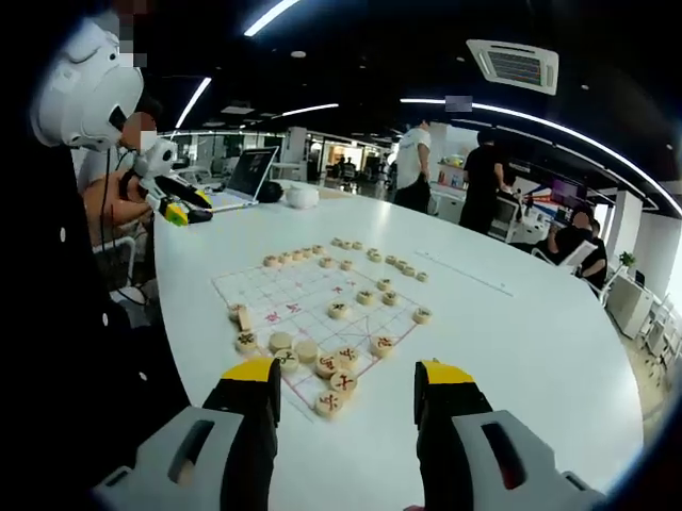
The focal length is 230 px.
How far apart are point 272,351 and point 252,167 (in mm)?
887

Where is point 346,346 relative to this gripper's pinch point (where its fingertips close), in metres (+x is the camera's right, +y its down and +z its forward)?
(-0.012, 0.046, 0.112)

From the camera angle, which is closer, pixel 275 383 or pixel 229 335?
pixel 275 383

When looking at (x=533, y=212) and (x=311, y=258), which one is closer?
(x=311, y=258)

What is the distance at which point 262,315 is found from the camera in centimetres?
28.2

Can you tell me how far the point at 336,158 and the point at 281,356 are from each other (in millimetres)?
5824

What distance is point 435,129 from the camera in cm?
408.9

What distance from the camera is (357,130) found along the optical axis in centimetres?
492.5

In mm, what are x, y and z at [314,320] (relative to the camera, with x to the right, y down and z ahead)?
(-44, 86, 291)

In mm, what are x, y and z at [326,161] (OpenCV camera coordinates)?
(-548, -2476, 5452)

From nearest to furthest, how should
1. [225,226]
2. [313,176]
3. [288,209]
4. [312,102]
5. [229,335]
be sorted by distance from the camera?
[229,335] < [225,226] < [288,209] < [312,102] < [313,176]

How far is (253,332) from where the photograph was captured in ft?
0.77

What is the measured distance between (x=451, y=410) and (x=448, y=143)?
452.7 centimetres

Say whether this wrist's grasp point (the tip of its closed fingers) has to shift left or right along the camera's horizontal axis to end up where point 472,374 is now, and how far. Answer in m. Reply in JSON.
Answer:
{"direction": "right", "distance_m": 0.143}

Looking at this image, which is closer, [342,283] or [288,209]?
[342,283]

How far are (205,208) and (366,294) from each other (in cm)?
33.7

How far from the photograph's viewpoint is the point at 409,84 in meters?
3.05

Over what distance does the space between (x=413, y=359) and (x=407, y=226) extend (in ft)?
2.14

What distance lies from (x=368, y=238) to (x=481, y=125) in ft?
16.10

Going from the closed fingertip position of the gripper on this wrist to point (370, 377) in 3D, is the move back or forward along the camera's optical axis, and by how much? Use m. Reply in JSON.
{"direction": "forward", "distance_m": 0.087}

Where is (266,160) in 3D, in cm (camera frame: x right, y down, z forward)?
(-33.1, -39.6, 82.0)

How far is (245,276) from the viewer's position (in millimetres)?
364

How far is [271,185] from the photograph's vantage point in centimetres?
88.8

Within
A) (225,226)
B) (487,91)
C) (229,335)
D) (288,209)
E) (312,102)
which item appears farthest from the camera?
(312,102)

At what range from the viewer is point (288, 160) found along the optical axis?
535.7cm

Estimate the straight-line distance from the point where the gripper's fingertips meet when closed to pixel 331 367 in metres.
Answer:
0.10

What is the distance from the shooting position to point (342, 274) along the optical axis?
42.2cm
